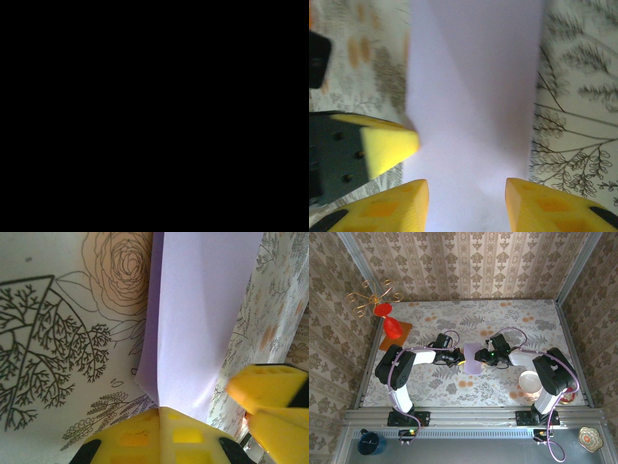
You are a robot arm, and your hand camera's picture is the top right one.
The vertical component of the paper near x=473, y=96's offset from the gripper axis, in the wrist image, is 1.3 inches up.
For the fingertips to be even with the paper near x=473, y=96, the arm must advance 1.7 inches.
